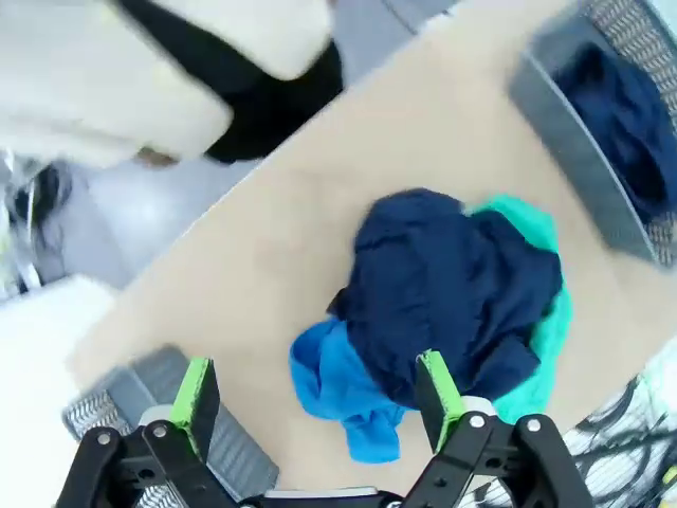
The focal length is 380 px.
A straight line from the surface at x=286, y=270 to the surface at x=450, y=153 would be 258 mm long.
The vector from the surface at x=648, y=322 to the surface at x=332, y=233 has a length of 507 mm.
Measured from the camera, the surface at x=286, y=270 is 500 mm away.
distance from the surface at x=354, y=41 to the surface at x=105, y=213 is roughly 1283 mm
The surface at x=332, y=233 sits 486 mm from the camera.
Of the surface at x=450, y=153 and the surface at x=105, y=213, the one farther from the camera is the surface at x=105, y=213.
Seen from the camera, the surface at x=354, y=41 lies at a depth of 1270 mm.
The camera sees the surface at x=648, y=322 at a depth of 448 mm.
